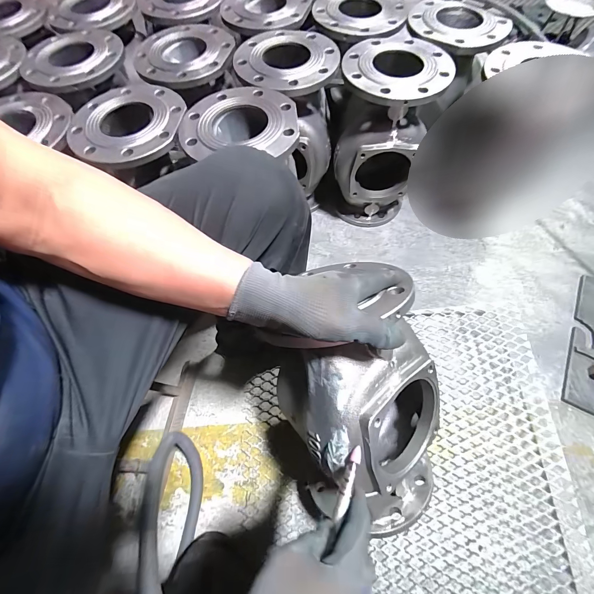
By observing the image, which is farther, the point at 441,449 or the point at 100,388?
the point at 441,449

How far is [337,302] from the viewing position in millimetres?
282

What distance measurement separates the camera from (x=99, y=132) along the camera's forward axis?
1.764 feet

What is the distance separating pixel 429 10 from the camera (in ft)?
2.147

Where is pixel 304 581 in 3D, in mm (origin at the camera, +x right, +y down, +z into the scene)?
(5, 214, 226)

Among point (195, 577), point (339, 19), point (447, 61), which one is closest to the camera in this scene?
point (195, 577)

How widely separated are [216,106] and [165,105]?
0.325 ft

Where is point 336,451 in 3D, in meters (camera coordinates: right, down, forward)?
(0.046, 0.180, 0.351)

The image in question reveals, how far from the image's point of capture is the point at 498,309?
26.40 inches

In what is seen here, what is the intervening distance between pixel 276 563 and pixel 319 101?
80.0 cm

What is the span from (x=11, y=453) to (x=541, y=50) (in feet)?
3.267

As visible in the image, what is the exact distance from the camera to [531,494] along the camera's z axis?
0.557 m

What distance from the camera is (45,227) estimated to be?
248mm

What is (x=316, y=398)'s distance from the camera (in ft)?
1.201

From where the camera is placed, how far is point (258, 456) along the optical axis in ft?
2.054

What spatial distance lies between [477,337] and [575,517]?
340mm

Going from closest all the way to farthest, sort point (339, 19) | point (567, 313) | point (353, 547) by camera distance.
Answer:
point (353, 547), point (339, 19), point (567, 313)

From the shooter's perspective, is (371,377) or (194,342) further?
(194,342)

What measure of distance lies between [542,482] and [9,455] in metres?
0.781

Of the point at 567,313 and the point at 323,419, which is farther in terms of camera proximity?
the point at 567,313

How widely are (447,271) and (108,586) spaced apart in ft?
3.188

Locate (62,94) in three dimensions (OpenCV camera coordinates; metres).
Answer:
(-0.473, -0.408, 0.605)

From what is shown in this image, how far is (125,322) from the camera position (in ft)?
1.095
